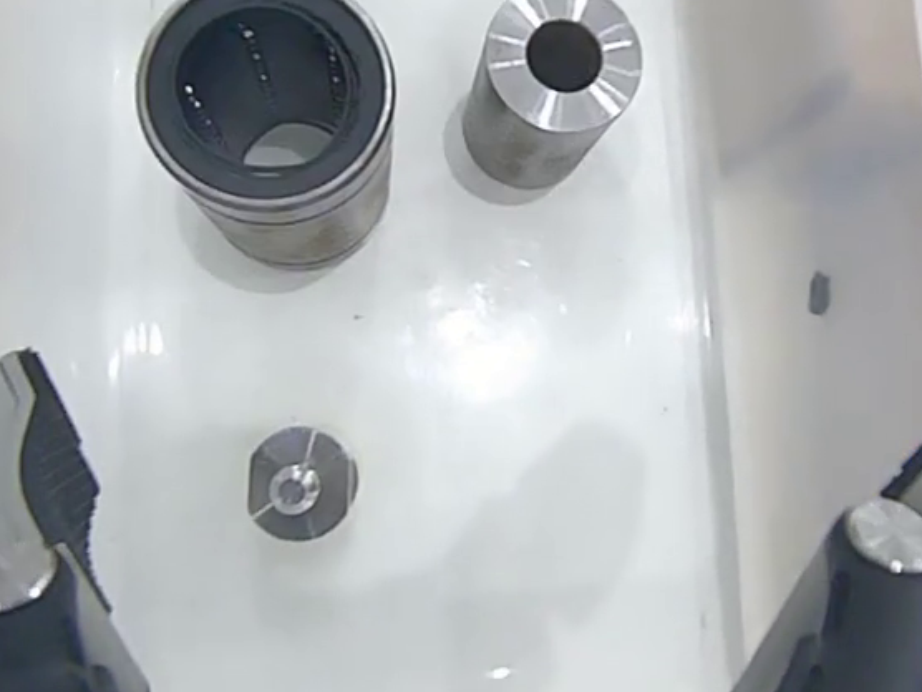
(1) Which half of the photo would a careless crop have to discard to lose the black-rimmed cylindrical bearing, right or left?
(A) right
(B) left
Solution: (B)
(2) To move the black-rimmed cylindrical bearing closer to the middle of the picture, which way would it have to go, left or right?
(A) right
(B) left
Solution: (A)
